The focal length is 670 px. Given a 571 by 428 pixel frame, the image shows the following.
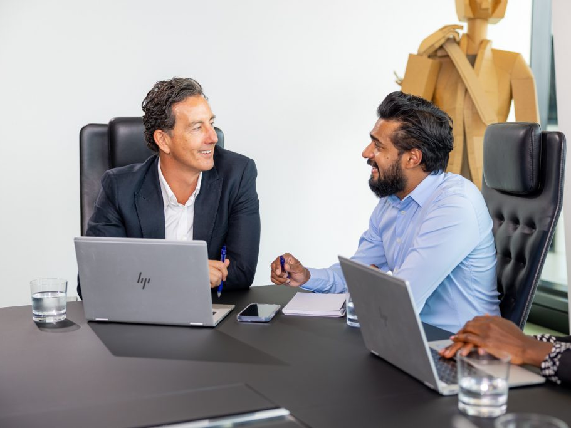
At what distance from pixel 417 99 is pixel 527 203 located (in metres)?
0.49

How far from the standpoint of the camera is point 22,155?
11.4 feet

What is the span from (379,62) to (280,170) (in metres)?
0.95

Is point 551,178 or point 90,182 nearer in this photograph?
point 551,178

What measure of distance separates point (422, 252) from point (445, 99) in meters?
1.80

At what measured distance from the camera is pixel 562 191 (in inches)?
78.8

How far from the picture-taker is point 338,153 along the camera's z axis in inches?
165

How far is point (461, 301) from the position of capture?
202 cm

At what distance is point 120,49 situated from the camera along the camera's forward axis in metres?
3.62

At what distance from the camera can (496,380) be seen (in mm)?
1115

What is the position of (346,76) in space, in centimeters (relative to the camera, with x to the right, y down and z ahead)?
(38, -86, 416)

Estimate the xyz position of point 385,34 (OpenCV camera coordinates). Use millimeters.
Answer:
(634, -1138, 4212)

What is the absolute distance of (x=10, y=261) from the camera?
351 centimetres

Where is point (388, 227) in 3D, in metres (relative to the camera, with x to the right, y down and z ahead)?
(0.36, 0.05, 2.31)

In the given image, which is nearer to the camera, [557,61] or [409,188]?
[409,188]

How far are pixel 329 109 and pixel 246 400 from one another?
3101mm

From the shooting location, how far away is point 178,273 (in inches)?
65.4

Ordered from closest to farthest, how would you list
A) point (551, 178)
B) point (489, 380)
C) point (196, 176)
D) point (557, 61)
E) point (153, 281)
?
point (489, 380), point (153, 281), point (551, 178), point (196, 176), point (557, 61)

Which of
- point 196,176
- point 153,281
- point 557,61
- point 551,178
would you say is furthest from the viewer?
point 557,61

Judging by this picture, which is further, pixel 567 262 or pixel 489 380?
pixel 567 262

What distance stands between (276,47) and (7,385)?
3.00 m

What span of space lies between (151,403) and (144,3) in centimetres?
291

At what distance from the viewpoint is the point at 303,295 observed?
79.3 inches
